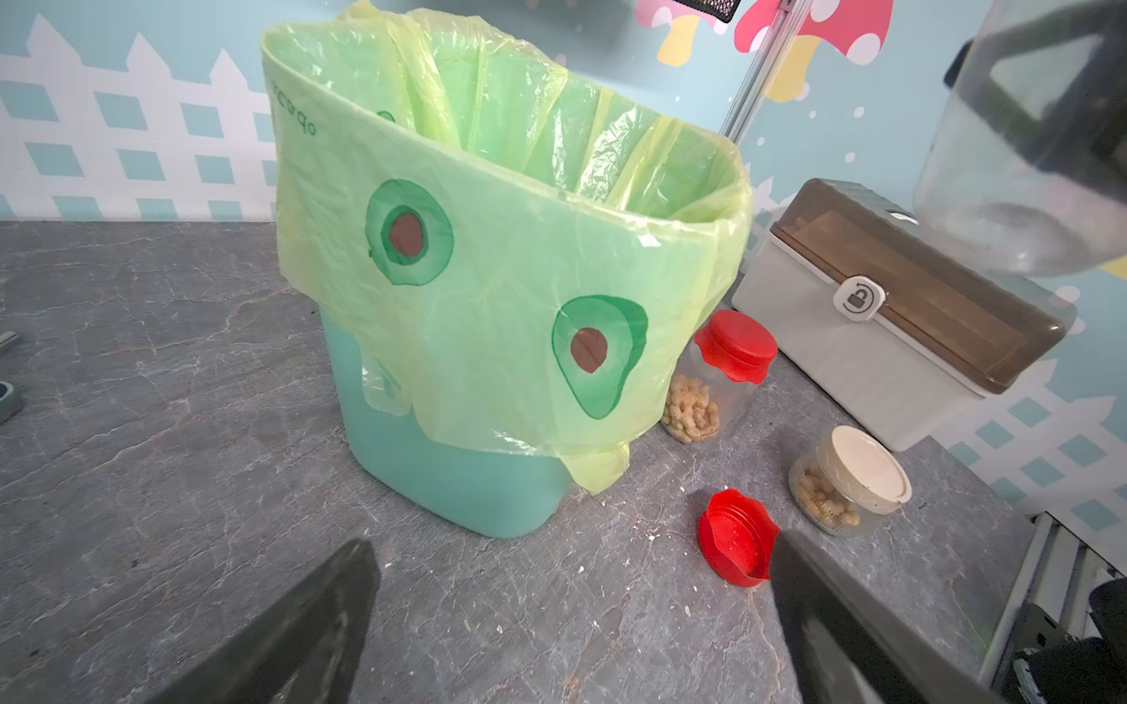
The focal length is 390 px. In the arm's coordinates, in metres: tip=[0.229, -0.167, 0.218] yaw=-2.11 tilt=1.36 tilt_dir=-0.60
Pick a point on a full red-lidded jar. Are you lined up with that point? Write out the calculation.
Full red-lidded jar: pixel (712, 377)
Where the gripper would land, going straight down: below the picture
Gap right in the picture ≈ 0.175 m
Gap up in the picture ≈ 0.224 m
Picture right, in the arm's axes = (cos(yaw), sin(yaw)) = (cos(-2.11), sin(-2.11)) = (-0.513, -0.858)
Picture up, in the arm's axes = (-sin(yaw), cos(yaw)) = (0.858, -0.513)
Move = gap right · picture right + gap up · picture up = 0.175 · (-0.513, -0.858) + 0.224 · (0.858, -0.513) = (0.102, -0.265) m
Goal = tip + move = (0.229, -0.167) + (0.102, -0.265) = (0.331, -0.432) m
Length of the move = √(0.102² + (-0.265)²) = 0.284 m
Lined up (within 0.02 m)? 0.284 ≥ 0.02, so no
